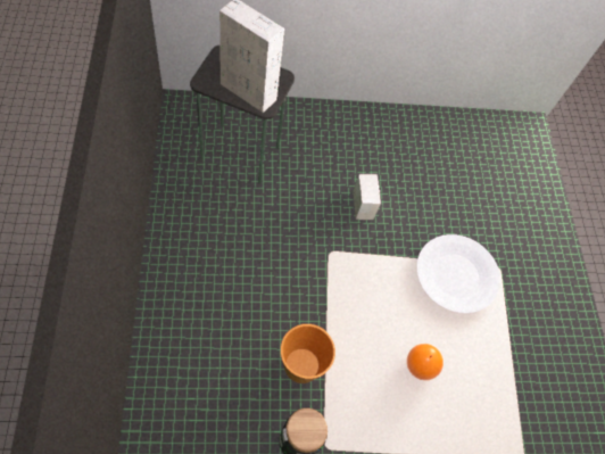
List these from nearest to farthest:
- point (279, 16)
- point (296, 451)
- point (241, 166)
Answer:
point (296, 451)
point (279, 16)
point (241, 166)

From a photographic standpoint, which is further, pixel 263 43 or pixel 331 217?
pixel 331 217

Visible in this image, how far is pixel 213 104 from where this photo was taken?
131.4 centimetres

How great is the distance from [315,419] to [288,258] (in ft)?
1.14

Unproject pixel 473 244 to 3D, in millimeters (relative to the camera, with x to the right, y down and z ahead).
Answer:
(348, 35, 1197)

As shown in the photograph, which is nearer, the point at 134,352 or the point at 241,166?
the point at 134,352

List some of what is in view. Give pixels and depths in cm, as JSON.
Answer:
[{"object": "jar", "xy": [303, 435], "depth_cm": 88.5}, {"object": "box", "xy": [366, 197], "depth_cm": 116.3}, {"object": "cup", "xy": [307, 353], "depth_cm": 106.5}]

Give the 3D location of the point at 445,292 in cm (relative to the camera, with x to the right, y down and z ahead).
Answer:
(28.0, 12.9, 115.3)

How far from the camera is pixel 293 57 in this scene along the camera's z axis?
1.24 m

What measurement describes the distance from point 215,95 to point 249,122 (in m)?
0.27

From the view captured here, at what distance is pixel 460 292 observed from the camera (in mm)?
1156

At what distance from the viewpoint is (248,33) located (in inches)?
35.46

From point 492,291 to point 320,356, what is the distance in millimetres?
372

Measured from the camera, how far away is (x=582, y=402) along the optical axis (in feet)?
3.56

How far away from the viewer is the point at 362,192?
45.93 inches

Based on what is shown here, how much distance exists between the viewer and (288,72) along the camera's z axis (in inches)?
42.56

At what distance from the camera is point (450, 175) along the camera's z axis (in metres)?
1.29

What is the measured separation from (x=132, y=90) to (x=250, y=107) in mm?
201
